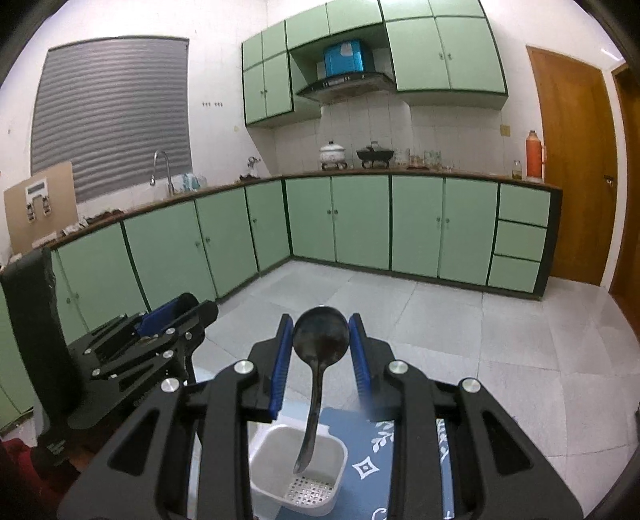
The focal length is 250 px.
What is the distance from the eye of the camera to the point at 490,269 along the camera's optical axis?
1.364m

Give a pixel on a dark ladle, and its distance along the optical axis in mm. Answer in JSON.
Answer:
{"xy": [320, 336], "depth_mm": 110}

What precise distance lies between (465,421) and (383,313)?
1.417 meters

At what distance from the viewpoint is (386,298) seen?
5.100ft

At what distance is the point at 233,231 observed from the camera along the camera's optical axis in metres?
1.681

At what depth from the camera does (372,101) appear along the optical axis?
186.0cm

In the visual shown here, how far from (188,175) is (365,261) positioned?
1.668m

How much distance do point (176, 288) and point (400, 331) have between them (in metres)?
1.361

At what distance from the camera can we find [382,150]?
5.642ft

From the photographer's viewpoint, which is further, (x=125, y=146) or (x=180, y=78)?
(x=180, y=78)

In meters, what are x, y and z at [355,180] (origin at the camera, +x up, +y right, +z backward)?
(0.586, 0.247, -1.698)

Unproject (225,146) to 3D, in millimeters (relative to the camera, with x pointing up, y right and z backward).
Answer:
(1114, -931, -2060)

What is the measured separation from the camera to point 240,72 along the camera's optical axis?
6.364ft

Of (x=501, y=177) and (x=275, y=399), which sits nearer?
(x=275, y=399)

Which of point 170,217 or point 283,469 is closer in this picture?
point 283,469

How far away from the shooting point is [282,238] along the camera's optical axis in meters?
2.174

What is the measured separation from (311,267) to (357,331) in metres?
2.037

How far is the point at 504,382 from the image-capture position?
759 millimetres
